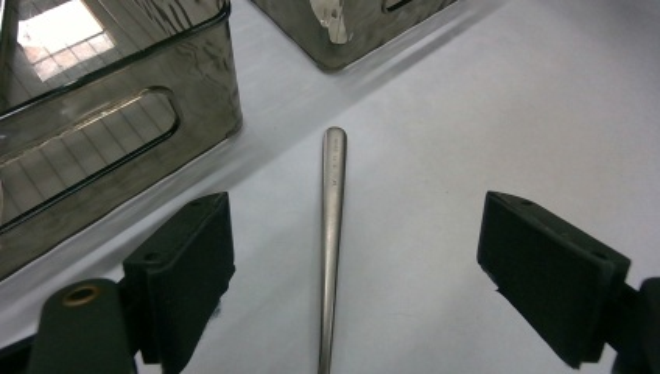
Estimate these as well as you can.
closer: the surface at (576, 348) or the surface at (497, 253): The surface at (576, 348)
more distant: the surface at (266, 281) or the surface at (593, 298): The surface at (266, 281)
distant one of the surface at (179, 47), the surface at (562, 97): The surface at (562, 97)
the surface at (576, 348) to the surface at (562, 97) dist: 21.8 cm
